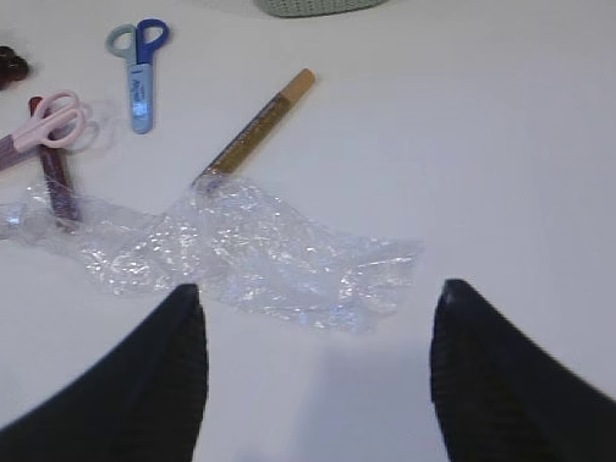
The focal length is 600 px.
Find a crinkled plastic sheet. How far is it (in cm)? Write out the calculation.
Position in the image: (230, 238)
Endpoints: (23, 211), (412, 273)
Apparent size = sqrt((412 - 23)^2 + (273 - 211)^2) = 394 px
Real size: about 26.8 cm
Depth = focal length * real size / apparent size = 600 * 26.8 / 394 = 40.8 cm
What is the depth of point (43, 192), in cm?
42.7
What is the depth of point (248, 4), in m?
0.527
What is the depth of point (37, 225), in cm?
41.2
